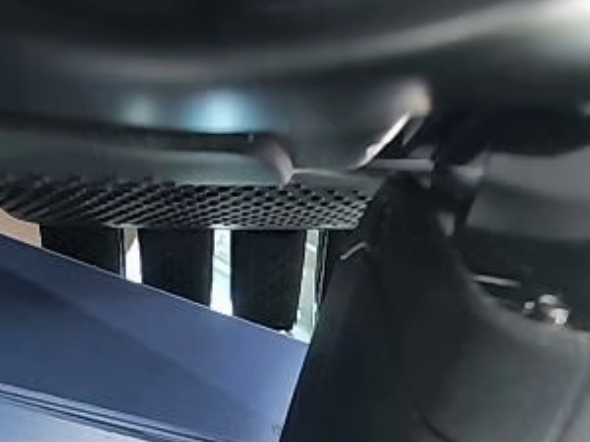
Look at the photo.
**How far is pixel [24, 105] from me, looking through this camera? Measure in mm.**
57

**is pixel [390, 378] closer than 85 mm to the camera
Answer yes or no.**
Yes.

**Checking: how far is pixel [6, 203] from pixel [79, 305]? Measure in mm.**
27

**What distance separates pixel [24, 105] from pixel [415, 109]? Measure in mm.**
37

**Of pixel [6, 203] and pixel [415, 109], which lies nearer to the camera?**
pixel [415, 109]

**Can you tell how far pixel [410, 221] is from the camera? Measure in mm.**
67

**Identify whichever of pixel [425, 413] and pixel [79, 305] lies farther from the camera.**
pixel [79, 305]

